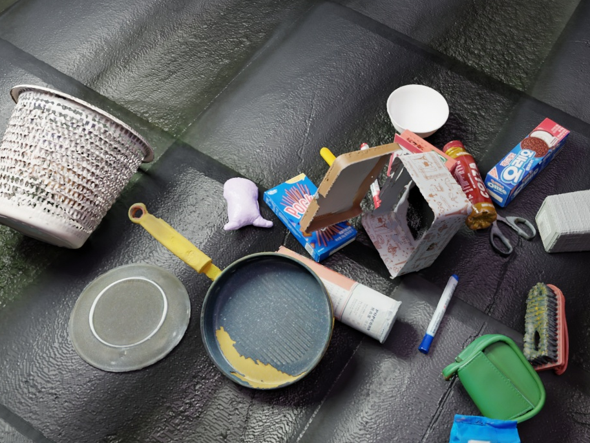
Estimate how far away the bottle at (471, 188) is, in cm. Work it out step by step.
Opposite edges: (457, 140), (484, 228)
Physical size parallel to the image plane ≈ 16.7 cm
Size in the image = √((484 − 457)² + (228 − 140)²) = 92 px
Focal length ≈ 590 px
Distance from the camera = focal length × physical size / size in the image = 590 × 16.7 / 92 = 107.1 cm
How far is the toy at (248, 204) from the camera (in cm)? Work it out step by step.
Opposite edges: (237, 177), (237, 229)
Physical size parallel to the image plane ≈ 9.0 cm
Size in the image = 229 − 177 = 52 px
Distance from the camera = focal length × physical size / size in the image = 590 × 9.0 / 52 = 102.1 cm
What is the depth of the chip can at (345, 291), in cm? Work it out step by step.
Opposite edges: (277, 250), (399, 308)
Physical size parallel to the image plane ≈ 21.2 cm
Size in the image = √((399 − 277)² + (308 − 250)²) = 135 px
Distance from the camera = focal length × physical size / size in the image = 590 × 21.2 / 135 = 92.7 cm
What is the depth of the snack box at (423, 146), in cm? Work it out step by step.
Opposite edges: (395, 134), (455, 166)
Physical size parallel to the image plane ≈ 12.1 cm
Size in the image = √((455 − 395)² + (166 − 134)²) = 68 px
Distance from the camera = focal length × physical size / size in the image = 590 × 12.1 / 68 = 105.0 cm
